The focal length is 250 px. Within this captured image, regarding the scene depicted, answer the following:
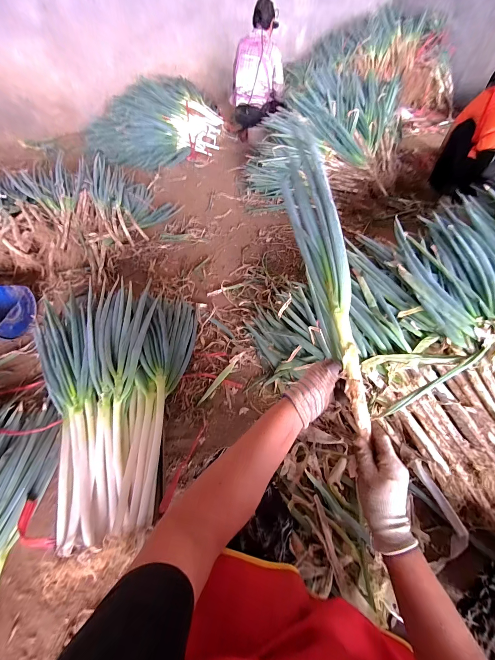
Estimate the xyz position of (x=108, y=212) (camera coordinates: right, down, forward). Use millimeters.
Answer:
(-897, -758, 1647)

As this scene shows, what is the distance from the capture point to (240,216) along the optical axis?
5.841ft

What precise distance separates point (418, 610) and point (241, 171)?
8.173ft

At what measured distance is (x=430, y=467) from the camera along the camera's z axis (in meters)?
0.720

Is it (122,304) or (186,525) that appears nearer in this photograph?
(186,525)

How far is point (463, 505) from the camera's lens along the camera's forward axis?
689 mm

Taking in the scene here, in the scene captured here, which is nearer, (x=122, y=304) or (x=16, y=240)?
(x=122, y=304)

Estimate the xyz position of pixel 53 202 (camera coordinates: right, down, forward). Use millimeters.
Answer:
(-1216, -798, 1596)

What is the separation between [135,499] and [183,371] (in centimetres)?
46.0

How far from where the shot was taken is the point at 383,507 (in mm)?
348

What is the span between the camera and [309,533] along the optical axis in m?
0.689

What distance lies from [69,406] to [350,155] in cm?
218.7

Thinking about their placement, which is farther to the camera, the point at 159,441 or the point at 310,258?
the point at 159,441

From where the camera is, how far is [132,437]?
753mm

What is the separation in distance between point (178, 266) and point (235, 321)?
0.540m

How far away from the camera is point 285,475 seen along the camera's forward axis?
0.778 meters

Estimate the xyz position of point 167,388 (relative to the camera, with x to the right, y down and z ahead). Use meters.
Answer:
(-0.278, 0.205, 0.887)

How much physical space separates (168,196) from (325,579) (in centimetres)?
230.6

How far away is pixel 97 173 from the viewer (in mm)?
1791

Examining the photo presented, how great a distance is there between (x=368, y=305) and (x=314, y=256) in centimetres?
51.6

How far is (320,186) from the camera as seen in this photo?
1.543ft

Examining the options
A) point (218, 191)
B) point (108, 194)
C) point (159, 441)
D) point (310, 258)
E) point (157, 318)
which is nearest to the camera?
point (310, 258)

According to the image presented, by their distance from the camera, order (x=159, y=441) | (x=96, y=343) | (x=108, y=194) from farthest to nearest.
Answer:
1. (x=108, y=194)
2. (x=96, y=343)
3. (x=159, y=441)
